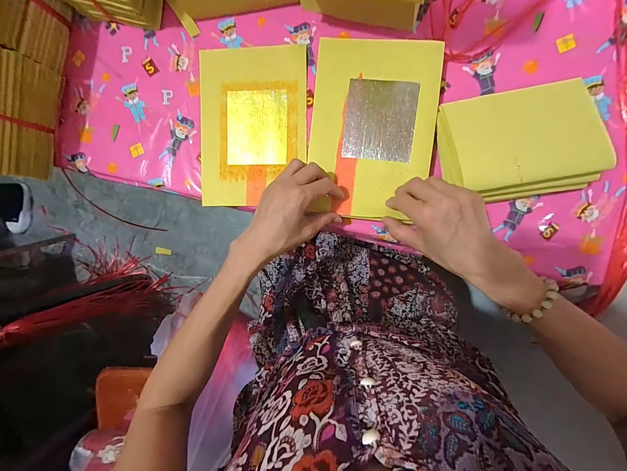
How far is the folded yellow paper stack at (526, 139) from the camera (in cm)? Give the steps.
Edges: (439, 162), (607, 130)
Real span: about 20.9 cm
Span in the image = sqrt((607 - 439)^2 + (162 - 130)^2) = 171 px
Focal length: about 270 px
Depth = focal length * real span / span in the image = 270 * 20.9 / 171 = 33.0 cm
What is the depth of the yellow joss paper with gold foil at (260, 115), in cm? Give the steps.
Edges: (253, 47), (253, 206)
Real span: about 23.4 cm
Span in the image = 206 - 47 = 159 px
Depth = focal length * real span / span in the image = 270 * 23.4 / 159 = 39.7 cm
